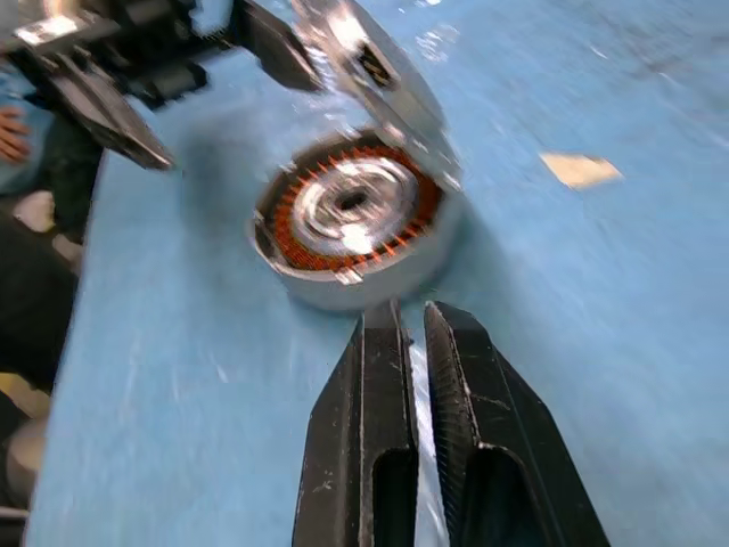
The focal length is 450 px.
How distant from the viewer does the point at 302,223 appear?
0.202 metres

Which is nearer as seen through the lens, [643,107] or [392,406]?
[392,406]

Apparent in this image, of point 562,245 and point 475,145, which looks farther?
point 475,145

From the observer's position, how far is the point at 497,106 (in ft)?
0.802

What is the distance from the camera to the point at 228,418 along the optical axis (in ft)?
0.581

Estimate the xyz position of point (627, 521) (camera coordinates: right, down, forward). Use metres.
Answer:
(0.076, 0.070, 0.125)

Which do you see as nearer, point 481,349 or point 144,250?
point 481,349

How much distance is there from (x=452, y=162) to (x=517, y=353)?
2.89 inches

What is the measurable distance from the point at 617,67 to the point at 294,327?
218 millimetres

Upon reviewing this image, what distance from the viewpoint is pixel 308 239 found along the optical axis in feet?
0.641

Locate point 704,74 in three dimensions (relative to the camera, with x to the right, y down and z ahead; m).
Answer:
(0.169, -0.098, 0.217)

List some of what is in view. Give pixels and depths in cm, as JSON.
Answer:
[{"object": "housing", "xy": [352, 215], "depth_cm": 19.7}]

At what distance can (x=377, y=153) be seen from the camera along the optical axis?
0.217 meters

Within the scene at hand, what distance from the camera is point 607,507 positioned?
0.421ft

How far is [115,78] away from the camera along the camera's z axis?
0.214 metres

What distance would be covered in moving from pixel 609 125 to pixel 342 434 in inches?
8.55

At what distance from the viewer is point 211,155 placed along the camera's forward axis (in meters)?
0.298

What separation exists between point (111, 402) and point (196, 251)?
0.086 m
